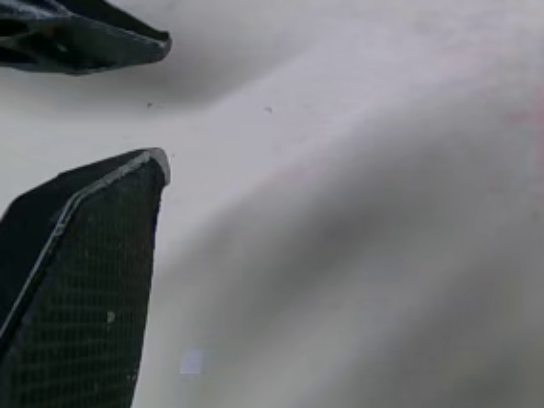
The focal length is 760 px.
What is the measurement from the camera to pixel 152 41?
13.3 centimetres

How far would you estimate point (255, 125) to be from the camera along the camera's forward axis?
17.9 cm

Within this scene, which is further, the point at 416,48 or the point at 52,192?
the point at 416,48

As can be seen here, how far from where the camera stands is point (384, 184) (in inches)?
6.48

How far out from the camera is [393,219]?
16.0cm

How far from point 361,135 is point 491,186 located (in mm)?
32

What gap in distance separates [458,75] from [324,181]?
0.145 feet

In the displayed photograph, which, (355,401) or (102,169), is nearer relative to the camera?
(102,169)

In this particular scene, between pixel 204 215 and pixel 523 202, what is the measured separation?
0.07 m

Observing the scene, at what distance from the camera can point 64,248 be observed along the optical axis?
7.3 cm

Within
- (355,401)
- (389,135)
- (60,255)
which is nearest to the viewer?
(60,255)

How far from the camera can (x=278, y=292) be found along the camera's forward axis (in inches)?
6.05

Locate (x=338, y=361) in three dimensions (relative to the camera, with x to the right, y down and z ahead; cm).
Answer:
(1.3, 2.9, 14.4)

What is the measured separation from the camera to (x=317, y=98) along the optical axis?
0.18 metres

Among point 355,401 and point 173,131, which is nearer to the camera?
point 355,401

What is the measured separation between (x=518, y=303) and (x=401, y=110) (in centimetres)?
5.5

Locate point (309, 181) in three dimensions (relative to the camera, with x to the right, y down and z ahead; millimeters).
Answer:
(8, -5, 168)

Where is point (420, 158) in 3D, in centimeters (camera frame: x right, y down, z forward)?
(3.3, -1.0, 16.7)

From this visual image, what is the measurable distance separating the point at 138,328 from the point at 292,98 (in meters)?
0.10

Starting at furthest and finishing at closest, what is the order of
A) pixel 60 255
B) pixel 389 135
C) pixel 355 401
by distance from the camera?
pixel 389 135 → pixel 355 401 → pixel 60 255

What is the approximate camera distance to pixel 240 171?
0.17m

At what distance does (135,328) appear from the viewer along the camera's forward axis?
94mm

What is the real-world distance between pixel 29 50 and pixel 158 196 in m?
0.05
